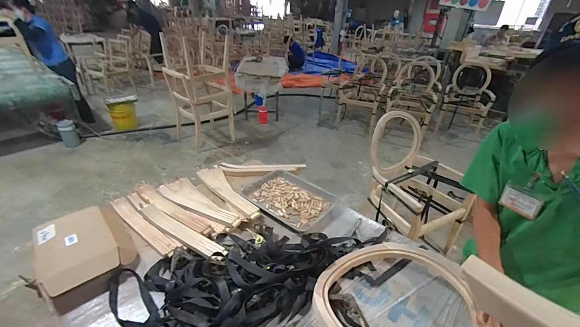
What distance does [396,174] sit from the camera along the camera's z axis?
6.779 feet

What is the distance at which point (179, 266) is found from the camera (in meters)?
0.919

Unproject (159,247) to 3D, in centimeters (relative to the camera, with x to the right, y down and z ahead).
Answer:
(-45.6, 29.2, 95.5)

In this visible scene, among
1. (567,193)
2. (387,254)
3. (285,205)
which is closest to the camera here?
(567,193)

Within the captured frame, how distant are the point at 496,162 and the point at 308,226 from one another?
0.660 m

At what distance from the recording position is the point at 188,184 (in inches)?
50.76

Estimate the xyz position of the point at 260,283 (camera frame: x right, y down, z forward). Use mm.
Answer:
(-89, 360, 817)

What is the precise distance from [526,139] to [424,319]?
59.8 centimetres

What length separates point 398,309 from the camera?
0.825 meters

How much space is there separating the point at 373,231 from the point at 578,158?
63.0 cm

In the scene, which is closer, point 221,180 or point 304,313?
point 304,313

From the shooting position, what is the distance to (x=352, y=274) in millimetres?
913

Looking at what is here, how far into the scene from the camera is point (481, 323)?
2.282 feet

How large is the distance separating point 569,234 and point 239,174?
1.227 metres

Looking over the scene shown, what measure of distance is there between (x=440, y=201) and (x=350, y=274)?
1.442 meters

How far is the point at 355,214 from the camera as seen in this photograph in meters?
1.200

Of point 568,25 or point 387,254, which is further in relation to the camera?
point 387,254

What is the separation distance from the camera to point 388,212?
1.800m

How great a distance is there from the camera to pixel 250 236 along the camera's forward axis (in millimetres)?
1028

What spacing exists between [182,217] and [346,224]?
661 millimetres

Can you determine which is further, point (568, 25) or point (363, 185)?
point (363, 185)

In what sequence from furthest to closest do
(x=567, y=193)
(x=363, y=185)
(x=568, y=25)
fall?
(x=363, y=185)
(x=567, y=193)
(x=568, y=25)

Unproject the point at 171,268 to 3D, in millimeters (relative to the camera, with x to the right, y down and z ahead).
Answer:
(-381, 337, 877)
